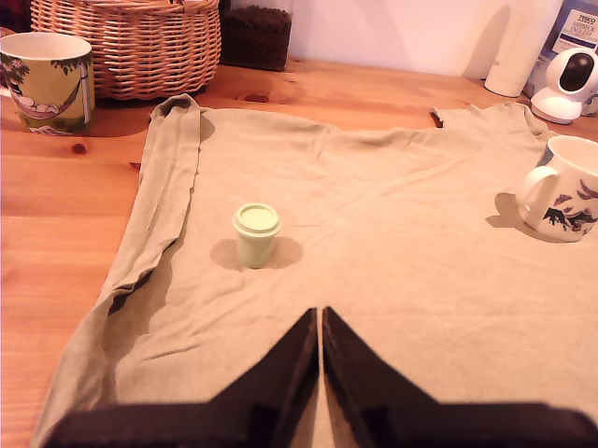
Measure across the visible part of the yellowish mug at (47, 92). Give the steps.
Physical size: about 10.0 cm
Edges: (47, 33), (47, 133)
Apparent size = 133 - 33 = 100 px
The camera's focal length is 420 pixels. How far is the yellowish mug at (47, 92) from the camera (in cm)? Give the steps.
Depth = focal length * physical size / apparent size = 420 * 10.0 / 100 = 42.0 cm
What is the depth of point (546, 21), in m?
0.72
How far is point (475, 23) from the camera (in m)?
0.79
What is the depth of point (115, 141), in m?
0.44
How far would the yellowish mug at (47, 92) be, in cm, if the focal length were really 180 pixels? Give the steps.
Depth = focal length * physical size / apparent size = 180 * 10.0 / 100 = 18.0 cm
